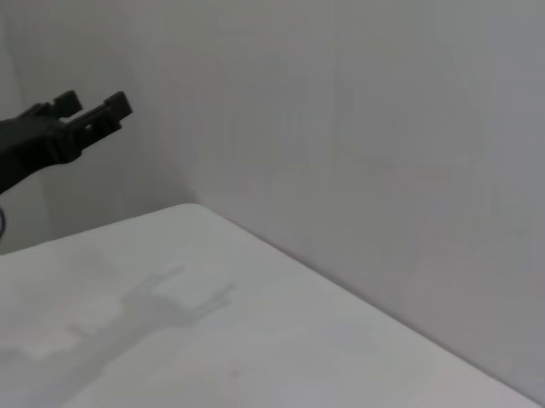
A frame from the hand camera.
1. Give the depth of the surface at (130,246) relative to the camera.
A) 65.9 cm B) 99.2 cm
A) 65.9 cm
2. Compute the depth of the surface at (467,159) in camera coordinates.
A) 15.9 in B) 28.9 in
A) 15.9 in
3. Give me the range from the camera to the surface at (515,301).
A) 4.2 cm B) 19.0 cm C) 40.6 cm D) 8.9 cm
C) 40.6 cm
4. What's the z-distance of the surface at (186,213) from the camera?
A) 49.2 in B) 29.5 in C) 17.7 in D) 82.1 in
B) 29.5 in
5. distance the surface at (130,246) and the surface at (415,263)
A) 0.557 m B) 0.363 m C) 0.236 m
B) 0.363 m
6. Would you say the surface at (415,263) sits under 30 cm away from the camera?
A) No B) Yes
A) No
